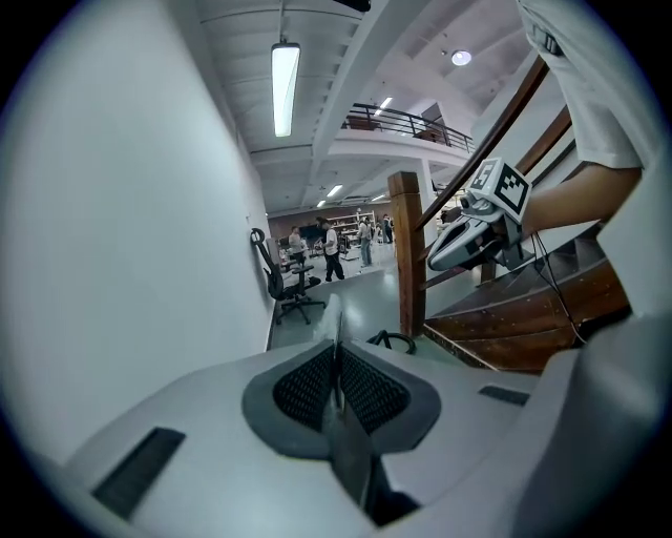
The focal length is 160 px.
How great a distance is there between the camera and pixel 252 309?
1192 mm

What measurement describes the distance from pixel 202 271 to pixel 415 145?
4.233 meters

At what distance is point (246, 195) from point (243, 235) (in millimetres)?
703

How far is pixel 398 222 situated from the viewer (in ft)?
3.469

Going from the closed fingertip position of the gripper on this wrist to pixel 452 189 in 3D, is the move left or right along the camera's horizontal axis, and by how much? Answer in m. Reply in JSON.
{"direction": "right", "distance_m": 0.593}

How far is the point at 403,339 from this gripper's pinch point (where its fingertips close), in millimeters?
1370

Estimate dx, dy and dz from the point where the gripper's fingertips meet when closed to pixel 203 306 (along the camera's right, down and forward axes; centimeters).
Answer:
(-57.5, 11.9, 44.4)

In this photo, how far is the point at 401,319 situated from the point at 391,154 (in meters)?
3.179

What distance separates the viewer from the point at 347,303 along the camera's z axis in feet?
6.883

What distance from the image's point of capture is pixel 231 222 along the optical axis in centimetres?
109.6

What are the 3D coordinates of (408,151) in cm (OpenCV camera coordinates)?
(161.0, -250.8, 284.8)

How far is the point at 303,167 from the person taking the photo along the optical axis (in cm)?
337.4

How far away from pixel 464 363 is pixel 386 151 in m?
3.555

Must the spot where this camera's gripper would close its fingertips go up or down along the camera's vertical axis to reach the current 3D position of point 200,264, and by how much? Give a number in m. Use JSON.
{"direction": "up", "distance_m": 0.062}

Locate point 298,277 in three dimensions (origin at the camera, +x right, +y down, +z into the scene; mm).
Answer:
(-414, 133, 1757)

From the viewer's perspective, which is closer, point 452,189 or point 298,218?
point 452,189

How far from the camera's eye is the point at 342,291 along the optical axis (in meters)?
2.492

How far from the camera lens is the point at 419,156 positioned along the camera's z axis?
2.940m

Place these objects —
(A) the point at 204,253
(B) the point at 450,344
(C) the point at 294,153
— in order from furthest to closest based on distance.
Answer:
(C) the point at 294,153 > (B) the point at 450,344 > (A) the point at 204,253

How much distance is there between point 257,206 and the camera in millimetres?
2417

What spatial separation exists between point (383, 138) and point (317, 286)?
10.587ft

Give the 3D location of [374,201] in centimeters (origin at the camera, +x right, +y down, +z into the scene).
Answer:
(131.3, -219.7, 505.1)

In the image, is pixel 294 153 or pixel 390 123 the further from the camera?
pixel 390 123

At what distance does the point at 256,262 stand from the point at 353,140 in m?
2.760

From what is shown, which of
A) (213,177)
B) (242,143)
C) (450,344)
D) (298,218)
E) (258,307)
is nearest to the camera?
(213,177)

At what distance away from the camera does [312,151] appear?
98.12 inches

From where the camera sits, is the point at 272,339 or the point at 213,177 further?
the point at 272,339
